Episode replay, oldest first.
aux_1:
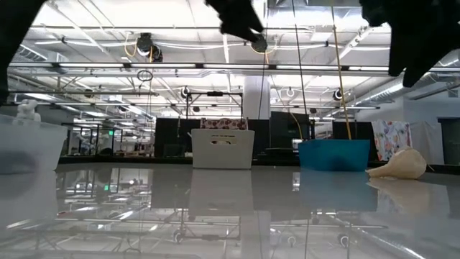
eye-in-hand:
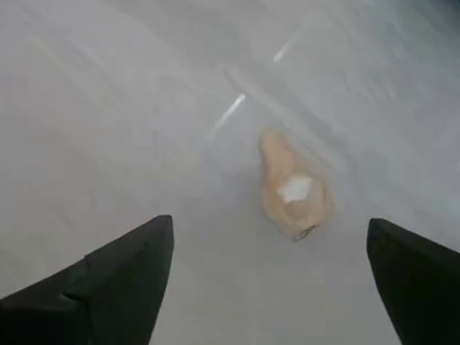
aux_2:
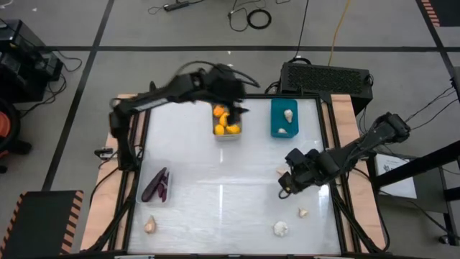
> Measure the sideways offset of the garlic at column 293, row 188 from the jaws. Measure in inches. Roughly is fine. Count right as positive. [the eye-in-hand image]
1
